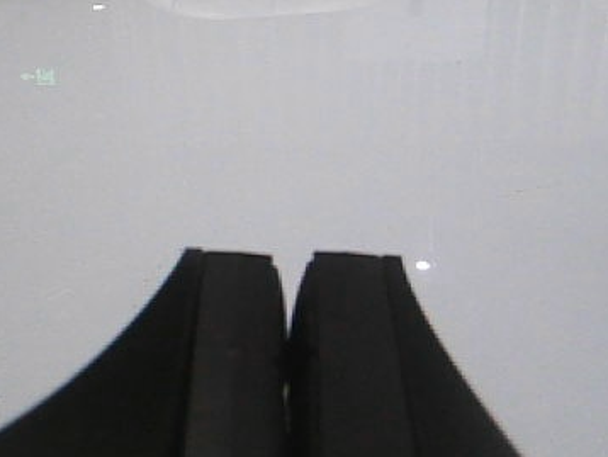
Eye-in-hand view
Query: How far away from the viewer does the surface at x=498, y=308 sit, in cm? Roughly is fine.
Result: 40 cm.
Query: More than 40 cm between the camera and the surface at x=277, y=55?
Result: Yes.
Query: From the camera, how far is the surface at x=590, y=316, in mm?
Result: 390 mm.
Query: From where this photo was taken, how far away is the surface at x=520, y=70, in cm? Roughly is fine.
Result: 63 cm.
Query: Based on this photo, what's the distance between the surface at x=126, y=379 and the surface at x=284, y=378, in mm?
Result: 17 mm.
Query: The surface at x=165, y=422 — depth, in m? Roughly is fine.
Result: 0.08 m.
